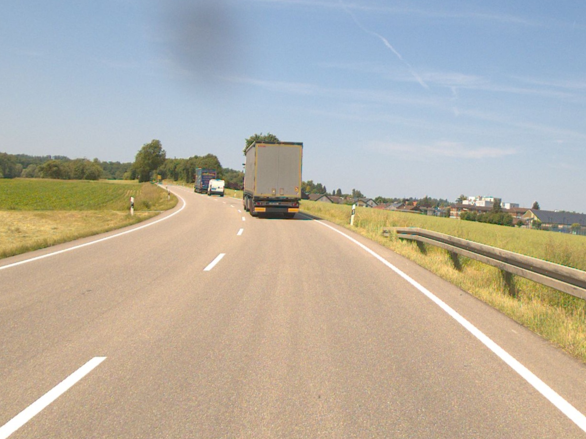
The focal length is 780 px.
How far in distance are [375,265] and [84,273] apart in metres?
5.98

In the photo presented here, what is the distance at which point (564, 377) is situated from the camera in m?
6.48

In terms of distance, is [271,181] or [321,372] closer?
[321,372]

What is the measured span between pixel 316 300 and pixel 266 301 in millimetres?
742

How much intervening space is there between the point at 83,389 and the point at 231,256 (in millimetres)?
12382

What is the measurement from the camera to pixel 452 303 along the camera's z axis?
10.9 meters

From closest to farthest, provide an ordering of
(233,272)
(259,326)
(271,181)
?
(259,326)
(233,272)
(271,181)

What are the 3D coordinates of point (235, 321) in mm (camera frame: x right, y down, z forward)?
(-687, 1157, 9394)

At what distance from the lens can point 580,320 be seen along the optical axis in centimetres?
859

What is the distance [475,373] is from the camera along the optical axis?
6.69 metres

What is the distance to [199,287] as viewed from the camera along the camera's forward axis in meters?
12.6

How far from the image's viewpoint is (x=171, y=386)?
632 cm

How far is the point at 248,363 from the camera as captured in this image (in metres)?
7.14

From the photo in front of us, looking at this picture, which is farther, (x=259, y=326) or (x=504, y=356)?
(x=259, y=326)

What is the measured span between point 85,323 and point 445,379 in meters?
4.59

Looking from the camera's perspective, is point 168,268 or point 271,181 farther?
point 271,181

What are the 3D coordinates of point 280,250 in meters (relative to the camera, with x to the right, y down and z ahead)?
(-0.32, 0.78, 20.47)

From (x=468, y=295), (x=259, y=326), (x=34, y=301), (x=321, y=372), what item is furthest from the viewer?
(x=468, y=295)

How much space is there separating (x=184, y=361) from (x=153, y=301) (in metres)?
3.92

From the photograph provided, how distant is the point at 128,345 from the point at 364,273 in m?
7.59

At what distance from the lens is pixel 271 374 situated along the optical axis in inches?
263

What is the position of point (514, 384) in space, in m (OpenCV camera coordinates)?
(1.81, 1.29, 6.28)

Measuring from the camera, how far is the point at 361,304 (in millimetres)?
10725
